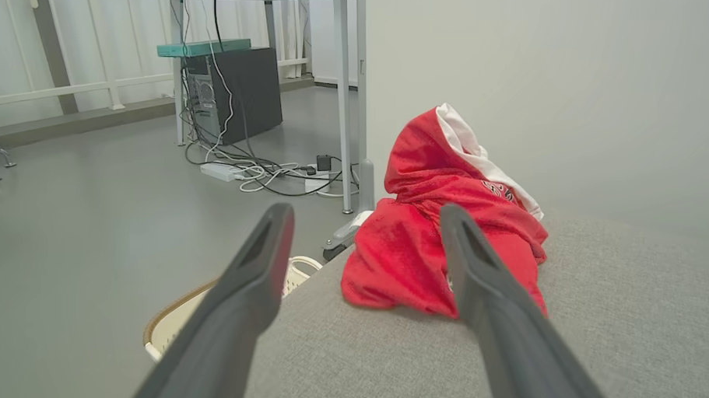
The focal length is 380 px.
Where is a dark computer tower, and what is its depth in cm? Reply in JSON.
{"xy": [249, 67], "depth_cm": 193.7}
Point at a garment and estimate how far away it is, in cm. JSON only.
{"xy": [443, 172], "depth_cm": 35.7}
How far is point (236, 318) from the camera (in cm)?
7.1
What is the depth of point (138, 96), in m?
2.517
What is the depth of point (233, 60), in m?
1.844
